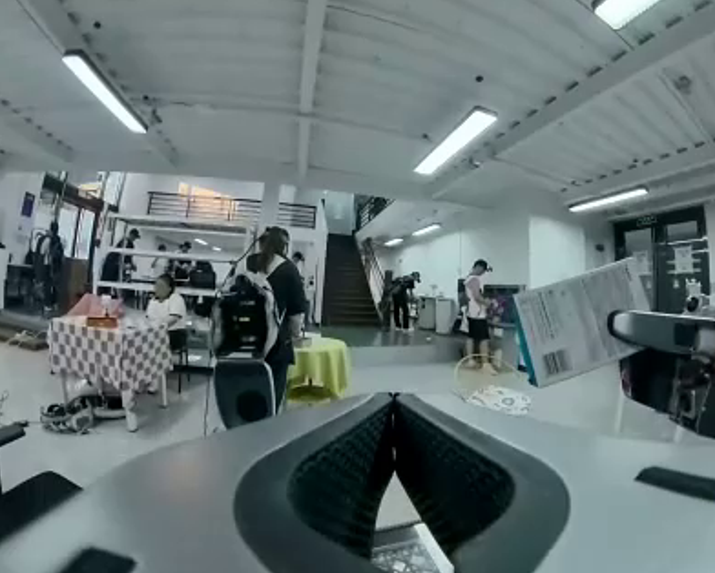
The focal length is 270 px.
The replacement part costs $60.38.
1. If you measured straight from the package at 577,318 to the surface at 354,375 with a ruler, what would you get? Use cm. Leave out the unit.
350
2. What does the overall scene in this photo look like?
It is a large indoor space with white walls, a pale ceiling with long strip lights, and a staircase at the back. Several people are standing, sitting or working around the room, and there are tables with a checkered cloth and a yellow-green cloth. Parts of robotic equipment fill the foreground, with a pale box on the right.
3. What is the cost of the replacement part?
$60.38
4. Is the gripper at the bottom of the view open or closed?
Closed, with the tips touching
